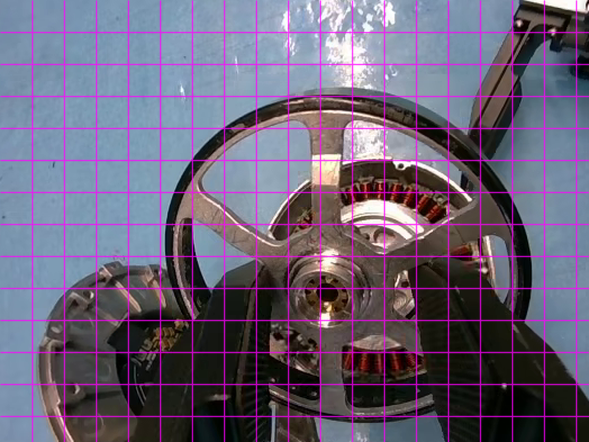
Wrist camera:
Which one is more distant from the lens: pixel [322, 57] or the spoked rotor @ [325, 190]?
pixel [322, 57]
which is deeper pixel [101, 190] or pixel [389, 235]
pixel [101, 190]
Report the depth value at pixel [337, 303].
9.7 cm
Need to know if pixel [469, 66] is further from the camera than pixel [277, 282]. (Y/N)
Y
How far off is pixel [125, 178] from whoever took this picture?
28.5 cm
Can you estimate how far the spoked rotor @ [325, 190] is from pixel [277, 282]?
2.4 cm
